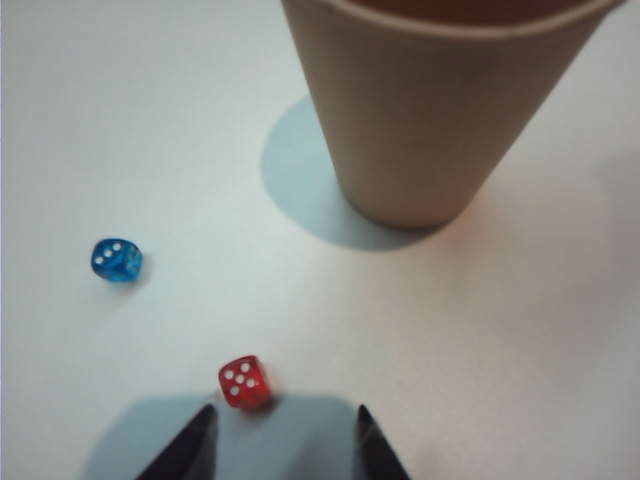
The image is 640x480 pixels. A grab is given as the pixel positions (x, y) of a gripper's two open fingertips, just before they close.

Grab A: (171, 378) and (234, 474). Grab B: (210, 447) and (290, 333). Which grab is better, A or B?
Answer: B

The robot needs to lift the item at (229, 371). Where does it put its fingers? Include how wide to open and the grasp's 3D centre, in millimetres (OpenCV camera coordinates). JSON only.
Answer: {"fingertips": [[189, 316], [315, 464]], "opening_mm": 60, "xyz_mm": [-24, 43, 137]}

